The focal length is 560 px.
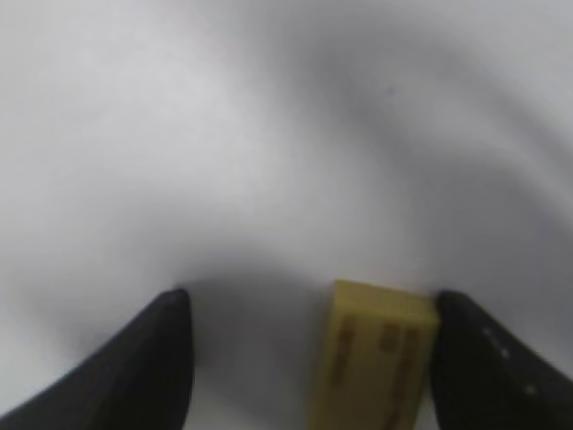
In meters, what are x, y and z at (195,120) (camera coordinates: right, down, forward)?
(-0.018, -0.019, 0.113)

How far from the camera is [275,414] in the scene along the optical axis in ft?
0.424

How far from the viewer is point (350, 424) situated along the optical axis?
11.9cm

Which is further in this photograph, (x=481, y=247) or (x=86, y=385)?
(x=481, y=247)

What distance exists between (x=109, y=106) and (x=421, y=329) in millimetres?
77

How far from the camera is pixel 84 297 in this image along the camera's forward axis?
12.4 cm

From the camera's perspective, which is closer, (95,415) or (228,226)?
(95,415)

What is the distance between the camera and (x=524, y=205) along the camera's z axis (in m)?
0.114

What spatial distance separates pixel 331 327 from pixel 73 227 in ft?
0.189

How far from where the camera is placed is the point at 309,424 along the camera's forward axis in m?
0.121

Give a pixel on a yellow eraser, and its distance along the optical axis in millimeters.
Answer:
[375, 384], 116 millimeters

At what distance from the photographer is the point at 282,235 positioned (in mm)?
118

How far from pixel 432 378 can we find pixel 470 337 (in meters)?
0.023

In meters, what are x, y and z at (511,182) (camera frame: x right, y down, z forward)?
(0.045, -0.006, 0.113)

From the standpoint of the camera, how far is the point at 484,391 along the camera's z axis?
0.092m

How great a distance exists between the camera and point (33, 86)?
114 mm

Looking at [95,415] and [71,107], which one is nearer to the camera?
[95,415]
